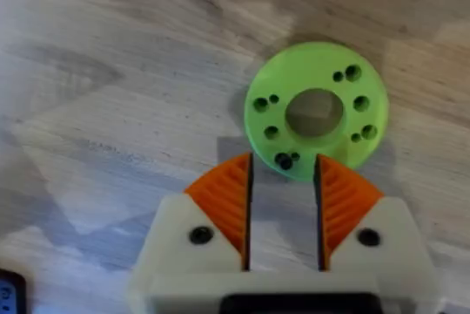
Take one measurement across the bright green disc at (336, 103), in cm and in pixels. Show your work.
Actual size ≈ 8.8 cm
Edge pixels: (246, 128), (385, 90)
Size in pixels = √((385 - 246)² + (128 - 90)²) = 144 px
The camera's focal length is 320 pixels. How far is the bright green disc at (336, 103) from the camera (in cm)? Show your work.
Distance = focal length · actual size / size in pixels = 320 · 8.8 / 144 = 19.6 cm
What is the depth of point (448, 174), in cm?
23.0
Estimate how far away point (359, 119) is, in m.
0.196
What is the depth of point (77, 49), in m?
0.205
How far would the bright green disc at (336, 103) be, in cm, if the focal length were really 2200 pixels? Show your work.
Distance = focal length · actual size / size in pixels = 2200 · 8.8 / 144 = 134.4 cm
